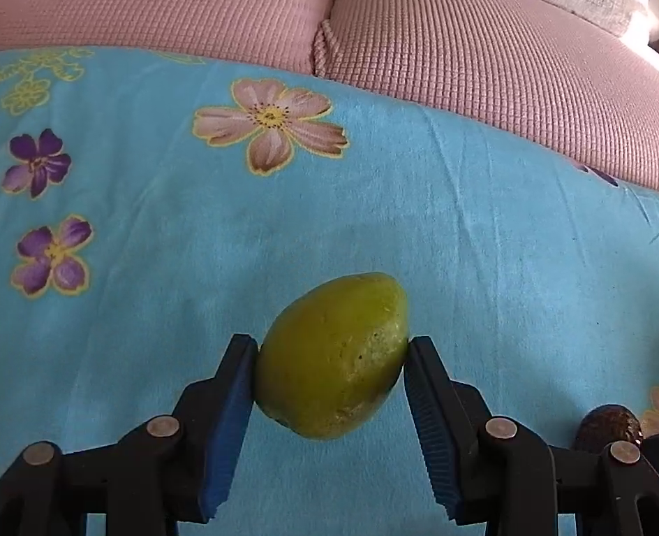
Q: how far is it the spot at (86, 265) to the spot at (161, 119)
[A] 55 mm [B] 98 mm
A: B
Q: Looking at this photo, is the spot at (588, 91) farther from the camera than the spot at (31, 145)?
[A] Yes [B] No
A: A
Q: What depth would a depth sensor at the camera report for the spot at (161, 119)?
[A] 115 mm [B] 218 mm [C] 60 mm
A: B
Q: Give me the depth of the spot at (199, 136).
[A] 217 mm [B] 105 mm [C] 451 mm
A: A
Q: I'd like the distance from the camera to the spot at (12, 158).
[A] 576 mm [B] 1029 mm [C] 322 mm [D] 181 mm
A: D
